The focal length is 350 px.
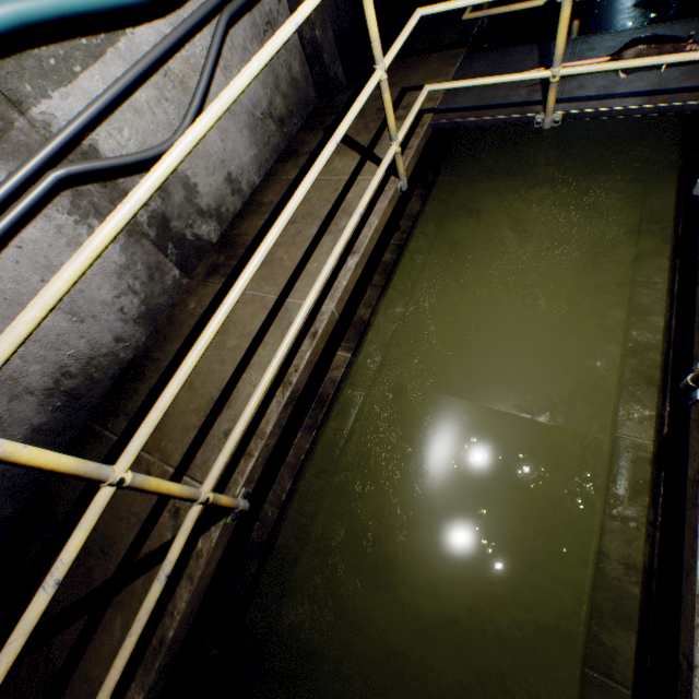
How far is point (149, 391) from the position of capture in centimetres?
237

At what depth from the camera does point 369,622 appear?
2.19m

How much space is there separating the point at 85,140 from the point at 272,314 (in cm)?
146

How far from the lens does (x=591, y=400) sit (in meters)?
2.43

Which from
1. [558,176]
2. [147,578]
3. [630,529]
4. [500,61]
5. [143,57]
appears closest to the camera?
[147,578]

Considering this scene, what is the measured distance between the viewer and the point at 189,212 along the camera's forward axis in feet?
8.97

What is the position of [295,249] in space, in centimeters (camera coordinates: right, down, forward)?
(-41, -76, 264)

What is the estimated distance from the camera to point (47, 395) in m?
2.17

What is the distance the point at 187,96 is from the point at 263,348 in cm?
194

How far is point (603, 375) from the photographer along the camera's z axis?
2.49m

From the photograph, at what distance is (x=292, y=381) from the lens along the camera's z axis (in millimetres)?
2053

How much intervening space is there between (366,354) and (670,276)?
227 centimetres

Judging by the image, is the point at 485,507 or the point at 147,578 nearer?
the point at 147,578

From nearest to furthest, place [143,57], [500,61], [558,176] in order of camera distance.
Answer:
[143,57], [500,61], [558,176]

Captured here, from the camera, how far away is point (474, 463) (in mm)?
2455

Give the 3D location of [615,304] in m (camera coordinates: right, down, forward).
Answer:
(2.07, -0.35, 2.71)

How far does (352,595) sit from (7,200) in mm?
2980

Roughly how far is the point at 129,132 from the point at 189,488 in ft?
7.37

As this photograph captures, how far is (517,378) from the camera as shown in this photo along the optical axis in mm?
2658

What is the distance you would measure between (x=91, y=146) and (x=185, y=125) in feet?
2.11

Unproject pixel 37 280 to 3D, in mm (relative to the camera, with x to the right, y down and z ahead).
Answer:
(-1788, -398, 2004)

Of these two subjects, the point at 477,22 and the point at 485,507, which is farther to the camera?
the point at 477,22
